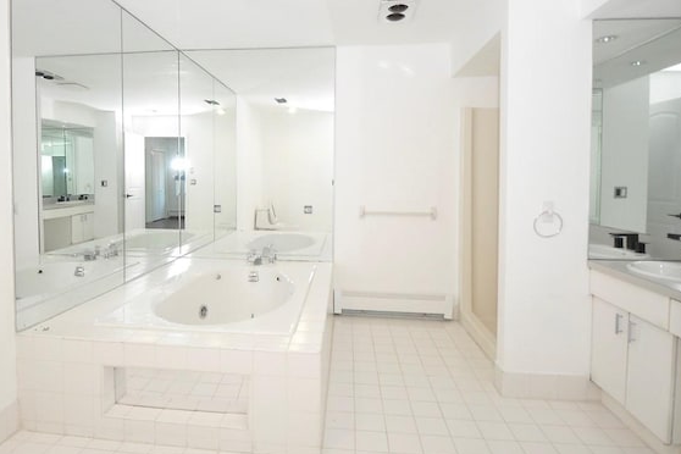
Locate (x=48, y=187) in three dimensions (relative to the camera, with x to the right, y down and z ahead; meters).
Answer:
(-1.47, -0.20, 1.86)

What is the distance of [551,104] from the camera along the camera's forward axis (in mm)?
1955

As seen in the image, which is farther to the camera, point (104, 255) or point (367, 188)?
point (367, 188)

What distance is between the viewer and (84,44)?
6.90 feet

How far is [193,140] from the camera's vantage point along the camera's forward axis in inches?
120

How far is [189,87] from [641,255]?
342cm

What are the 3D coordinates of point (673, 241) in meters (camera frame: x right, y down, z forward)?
(1.87, 0.08, 2.00)

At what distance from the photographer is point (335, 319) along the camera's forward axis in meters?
3.31

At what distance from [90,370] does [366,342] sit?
1.77 meters

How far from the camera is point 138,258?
264 cm

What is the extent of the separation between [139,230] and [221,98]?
136cm

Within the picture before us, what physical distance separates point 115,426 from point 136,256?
1248 mm

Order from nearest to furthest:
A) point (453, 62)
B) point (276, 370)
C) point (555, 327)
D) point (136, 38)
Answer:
point (276, 370) → point (555, 327) → point (136, 38) → point (453, 62)

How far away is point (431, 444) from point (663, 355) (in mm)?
1069

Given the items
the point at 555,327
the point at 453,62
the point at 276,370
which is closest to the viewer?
the point at 276,370

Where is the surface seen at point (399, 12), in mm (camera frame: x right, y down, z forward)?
(419, -1510, 2529)

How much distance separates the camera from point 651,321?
1579mm

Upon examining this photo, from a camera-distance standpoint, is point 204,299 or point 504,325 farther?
point 204,299

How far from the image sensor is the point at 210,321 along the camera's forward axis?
273cm

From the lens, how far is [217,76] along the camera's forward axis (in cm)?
320

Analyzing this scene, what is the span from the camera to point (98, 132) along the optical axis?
2.17m

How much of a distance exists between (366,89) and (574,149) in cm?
186

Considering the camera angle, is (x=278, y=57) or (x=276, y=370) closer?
(x=276, y=370)
